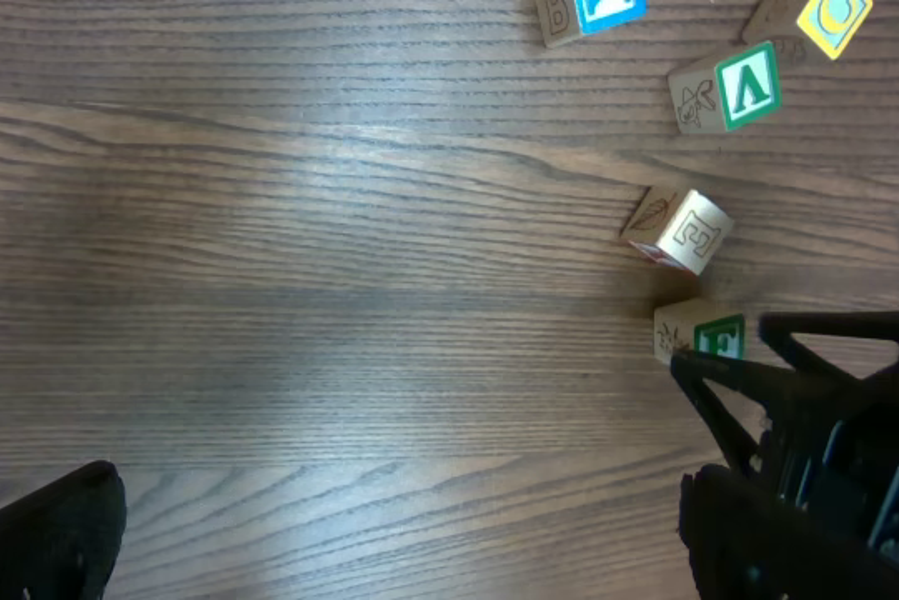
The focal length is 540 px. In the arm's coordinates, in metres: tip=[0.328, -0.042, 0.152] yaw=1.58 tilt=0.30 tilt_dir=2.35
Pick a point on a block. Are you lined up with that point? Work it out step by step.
Block: at (680, 225)
Where the gripper would land: (320, 290)
Error right in the image ≈ 0.161 m
Error up in the image ≈ 0.031 m
Image right, in the arm's axes = (cos(yaw), sin(yaw)) = (cos(1.58), sin(1.58)) = (-0.009, 1.000)
Image up, in the arm's axes = (-sin(yaw), cos(yaw)) = (-1.000, -0.009)
Move = error right × image right + error up × image up = 0.161 × (-0.009, 1.000) + 0.031 × (-1.000, -0.009) = (-0.032, 0.161) m
Goal = tip + move = (0.328, -0.042) + (-0.032, 0.161) = (0.296, 0.119) m
Distance to move = √((-0.032)² + 0.161²) = 0.164 m
Lined up (within 0.02 m)? 0.164 ≥ 0.02, so no
